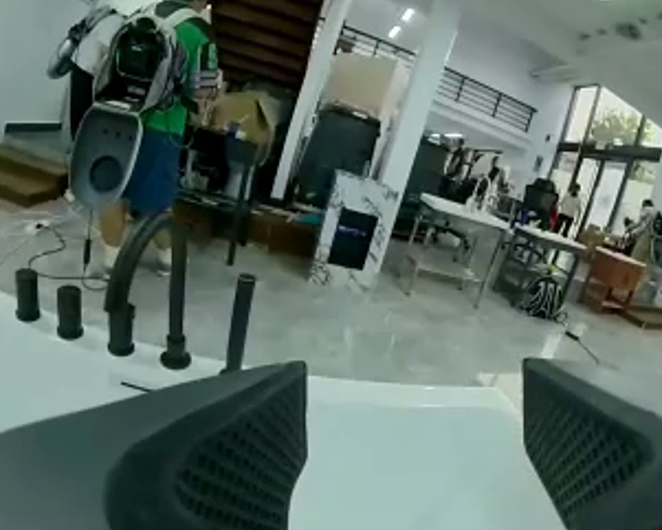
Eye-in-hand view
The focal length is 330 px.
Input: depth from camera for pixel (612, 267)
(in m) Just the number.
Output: 3.08
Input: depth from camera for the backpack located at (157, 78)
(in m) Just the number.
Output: 1.29
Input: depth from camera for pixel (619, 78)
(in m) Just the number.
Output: 2.38
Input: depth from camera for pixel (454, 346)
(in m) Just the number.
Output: 2.08
